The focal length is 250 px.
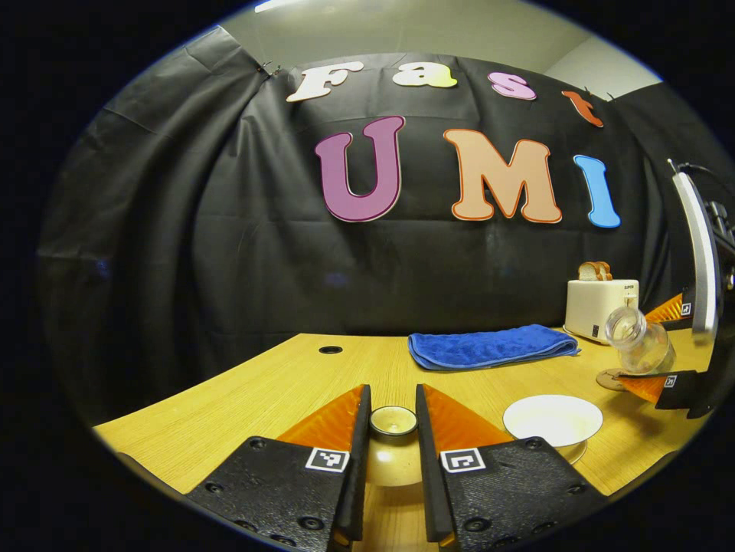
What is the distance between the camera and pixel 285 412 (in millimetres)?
255

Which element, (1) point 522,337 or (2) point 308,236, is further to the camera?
(2) point 308,236

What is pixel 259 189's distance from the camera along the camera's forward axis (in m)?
0.627

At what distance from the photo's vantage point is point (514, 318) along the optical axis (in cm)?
61.4

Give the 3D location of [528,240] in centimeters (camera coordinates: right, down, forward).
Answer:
(45.7, -12.0, 58.6)

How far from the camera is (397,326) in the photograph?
707 millimetres

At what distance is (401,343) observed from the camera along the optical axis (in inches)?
24.78

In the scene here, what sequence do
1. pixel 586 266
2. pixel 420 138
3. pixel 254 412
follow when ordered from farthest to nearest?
pixel 420 138, pixel 586 266, pixel 254 412

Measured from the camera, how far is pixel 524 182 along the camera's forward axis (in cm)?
56.9

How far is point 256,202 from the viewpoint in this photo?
621 millimetres

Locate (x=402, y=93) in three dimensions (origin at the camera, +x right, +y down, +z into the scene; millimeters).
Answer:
(98, -740, 641)

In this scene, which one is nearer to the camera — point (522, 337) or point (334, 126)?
point (522, 337)

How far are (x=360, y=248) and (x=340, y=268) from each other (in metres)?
0.089

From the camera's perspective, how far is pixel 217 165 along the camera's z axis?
0.515 metres

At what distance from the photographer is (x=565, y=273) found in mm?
553

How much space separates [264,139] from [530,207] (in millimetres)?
854

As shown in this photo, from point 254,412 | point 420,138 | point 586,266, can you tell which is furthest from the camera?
point 420,138

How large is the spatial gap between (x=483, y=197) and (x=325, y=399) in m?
0.660

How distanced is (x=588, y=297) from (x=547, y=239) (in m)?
0.234

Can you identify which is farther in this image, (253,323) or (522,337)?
(253,323)

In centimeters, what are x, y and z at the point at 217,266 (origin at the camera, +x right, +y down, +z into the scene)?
(-37.9, -2.9, 53.7)

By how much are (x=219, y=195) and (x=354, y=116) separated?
508 mm

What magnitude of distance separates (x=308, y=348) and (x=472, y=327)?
460 millimetres
